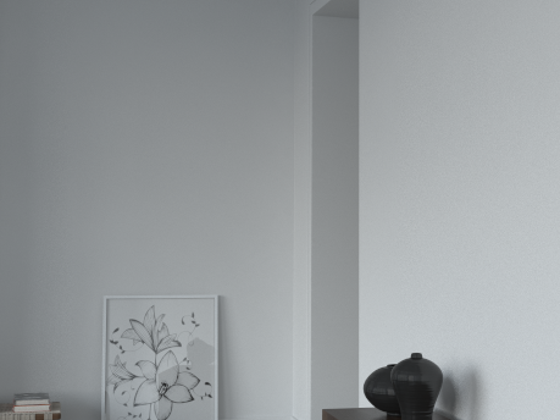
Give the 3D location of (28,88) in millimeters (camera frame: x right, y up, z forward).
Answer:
(-1399, 677, 6022)

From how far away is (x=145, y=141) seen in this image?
242 inches

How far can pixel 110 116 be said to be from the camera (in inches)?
241

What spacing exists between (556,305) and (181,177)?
3457mm

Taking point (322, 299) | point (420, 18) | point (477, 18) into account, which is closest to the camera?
point (477, 18)

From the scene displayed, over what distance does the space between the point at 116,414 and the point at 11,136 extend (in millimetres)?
1630

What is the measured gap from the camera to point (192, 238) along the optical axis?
620 cm

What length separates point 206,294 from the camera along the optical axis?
20.3 ft

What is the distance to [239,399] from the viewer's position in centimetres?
624

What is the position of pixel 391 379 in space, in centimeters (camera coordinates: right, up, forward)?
(36, -55, 357)

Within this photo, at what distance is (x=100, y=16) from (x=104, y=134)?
68 centimetres

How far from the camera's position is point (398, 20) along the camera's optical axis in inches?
174

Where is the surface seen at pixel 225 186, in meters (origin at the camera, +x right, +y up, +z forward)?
(-0.32, 0.14, 6.24)

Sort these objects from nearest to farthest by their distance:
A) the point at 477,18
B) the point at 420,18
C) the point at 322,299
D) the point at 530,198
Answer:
the point at 530,198, the point at 477,18, the point at 420,18, the point at 322,299

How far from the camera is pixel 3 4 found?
5996 millimetres

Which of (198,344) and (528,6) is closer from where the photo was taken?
(528,6)

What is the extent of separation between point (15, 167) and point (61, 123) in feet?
1.14

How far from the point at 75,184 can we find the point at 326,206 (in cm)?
141

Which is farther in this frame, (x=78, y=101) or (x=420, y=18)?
(x=78, y=101)

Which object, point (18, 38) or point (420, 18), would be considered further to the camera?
point (18, 38)

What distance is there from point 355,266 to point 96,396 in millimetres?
1594

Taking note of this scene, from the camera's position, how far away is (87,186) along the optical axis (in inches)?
239

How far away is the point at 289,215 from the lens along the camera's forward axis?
632cm
